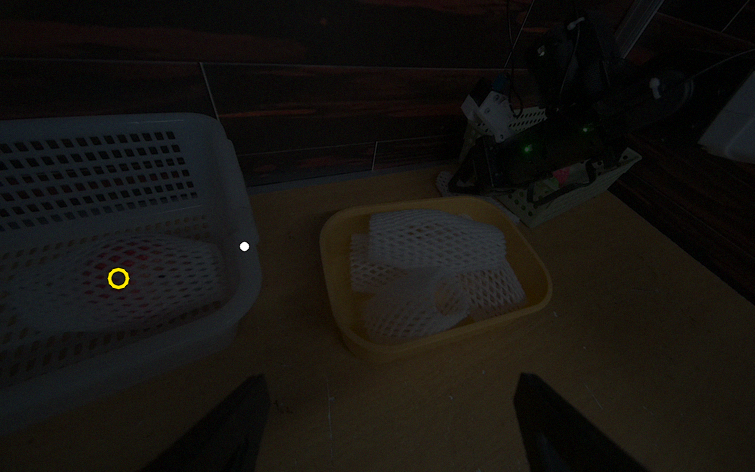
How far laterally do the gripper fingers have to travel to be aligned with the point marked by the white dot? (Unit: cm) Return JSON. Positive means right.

{"right_cm": -11}

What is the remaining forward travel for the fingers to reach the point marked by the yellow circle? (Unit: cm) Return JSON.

{"estimate_cm": 11}

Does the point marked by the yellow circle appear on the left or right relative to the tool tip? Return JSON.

{"estimate": "left"}

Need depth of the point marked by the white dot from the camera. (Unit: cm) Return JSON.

{"estimate_cm": 20}

